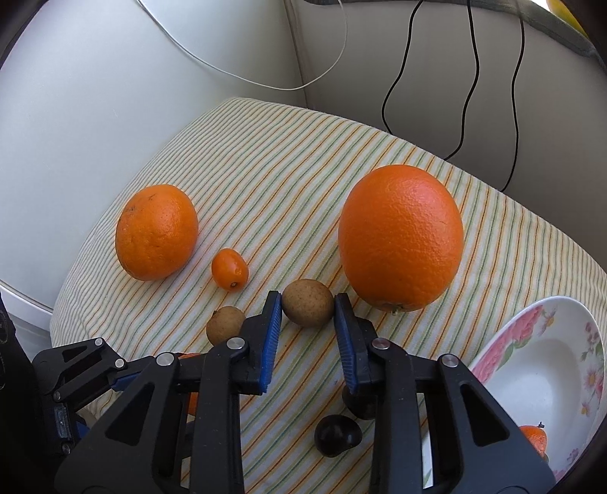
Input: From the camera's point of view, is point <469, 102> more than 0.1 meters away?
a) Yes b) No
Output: a
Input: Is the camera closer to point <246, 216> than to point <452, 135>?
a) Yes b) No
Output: a
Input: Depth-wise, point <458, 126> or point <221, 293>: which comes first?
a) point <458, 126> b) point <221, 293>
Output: b
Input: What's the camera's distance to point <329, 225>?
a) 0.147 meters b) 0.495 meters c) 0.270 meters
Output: a
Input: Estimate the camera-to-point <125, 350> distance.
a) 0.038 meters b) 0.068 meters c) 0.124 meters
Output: c
